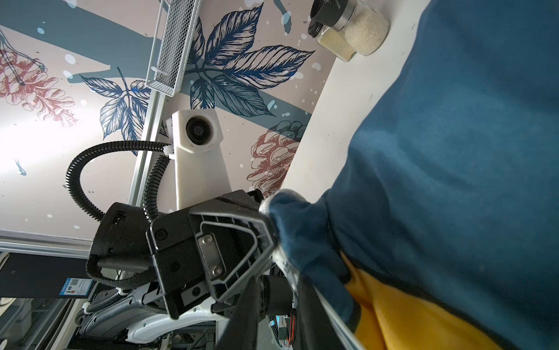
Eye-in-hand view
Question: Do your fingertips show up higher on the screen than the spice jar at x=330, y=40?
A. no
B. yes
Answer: A. no

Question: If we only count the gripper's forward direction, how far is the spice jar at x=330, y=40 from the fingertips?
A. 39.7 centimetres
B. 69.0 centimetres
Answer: A. 39.7 centimetres

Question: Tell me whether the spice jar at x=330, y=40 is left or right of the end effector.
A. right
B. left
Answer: A. right

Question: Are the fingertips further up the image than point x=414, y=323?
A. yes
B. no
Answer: A. yes

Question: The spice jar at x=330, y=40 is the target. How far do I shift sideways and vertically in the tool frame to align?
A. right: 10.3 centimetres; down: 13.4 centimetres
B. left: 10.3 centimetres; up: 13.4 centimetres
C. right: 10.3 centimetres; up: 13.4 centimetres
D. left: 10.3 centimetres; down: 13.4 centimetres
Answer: C. right: 10.3 centimetres; up: 13.4 centimetres

